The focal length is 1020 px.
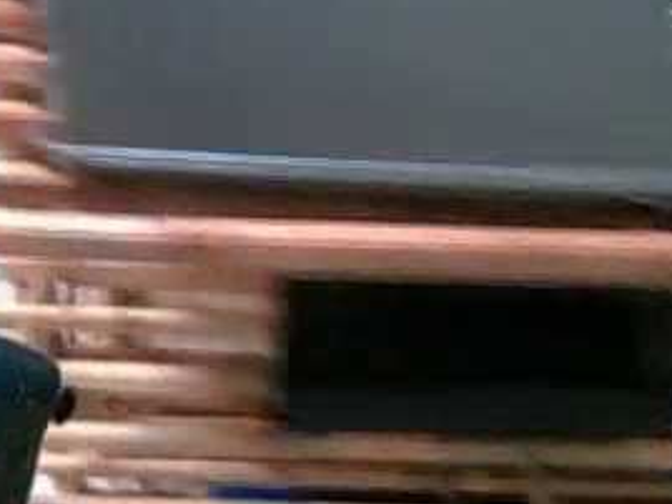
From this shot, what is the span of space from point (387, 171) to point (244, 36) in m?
0.06

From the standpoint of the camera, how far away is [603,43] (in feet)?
0.99

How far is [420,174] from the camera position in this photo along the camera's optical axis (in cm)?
32.3

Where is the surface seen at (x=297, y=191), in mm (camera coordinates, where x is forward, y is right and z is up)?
(329, -13, 19)

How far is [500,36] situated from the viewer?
0.30m

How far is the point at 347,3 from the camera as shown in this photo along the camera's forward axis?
11.48 inches

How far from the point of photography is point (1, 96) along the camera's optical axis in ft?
1.34

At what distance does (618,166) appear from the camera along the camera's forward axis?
326 millimetres

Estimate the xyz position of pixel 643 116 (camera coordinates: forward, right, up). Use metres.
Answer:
(0.316, 0.093, 0.041)

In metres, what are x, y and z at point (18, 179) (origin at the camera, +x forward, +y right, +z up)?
(0.331, -0.105, 0.024)

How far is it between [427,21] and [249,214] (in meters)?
0.08

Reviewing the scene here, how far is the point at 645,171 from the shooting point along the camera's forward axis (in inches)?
12.90

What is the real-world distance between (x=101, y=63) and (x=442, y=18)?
0.10 m

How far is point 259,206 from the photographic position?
0.33m

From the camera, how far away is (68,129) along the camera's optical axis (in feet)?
1.04
